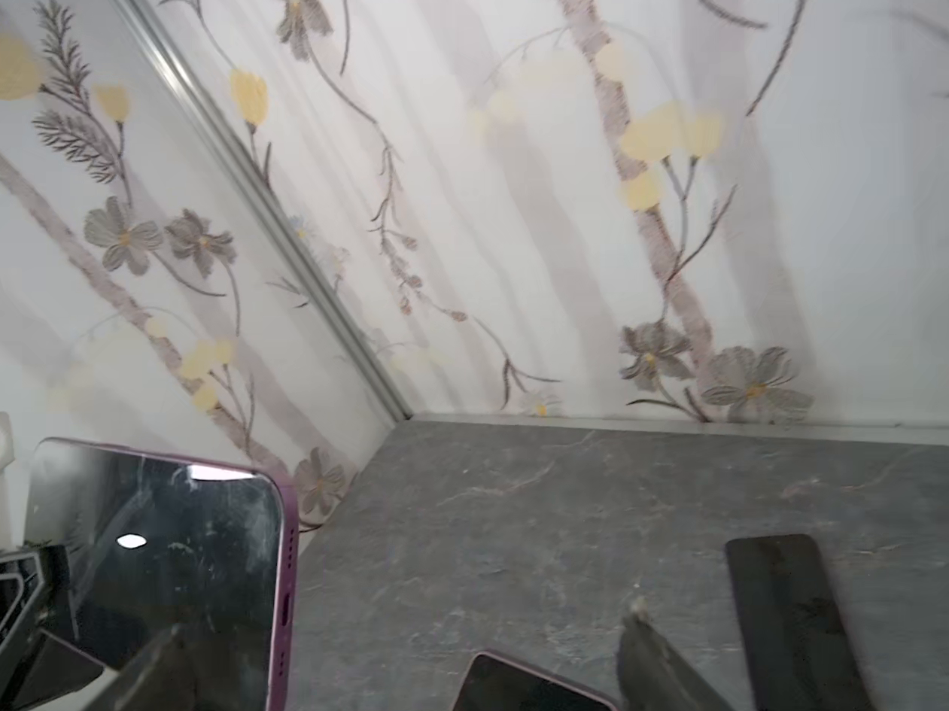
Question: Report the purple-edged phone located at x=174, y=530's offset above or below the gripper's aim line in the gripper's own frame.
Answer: Down by 3.3 cm

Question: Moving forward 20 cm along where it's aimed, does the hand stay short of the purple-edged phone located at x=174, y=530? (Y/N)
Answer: N

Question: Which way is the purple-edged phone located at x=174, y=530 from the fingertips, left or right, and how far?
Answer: Left by 7.3 cm

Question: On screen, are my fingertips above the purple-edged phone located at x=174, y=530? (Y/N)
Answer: N

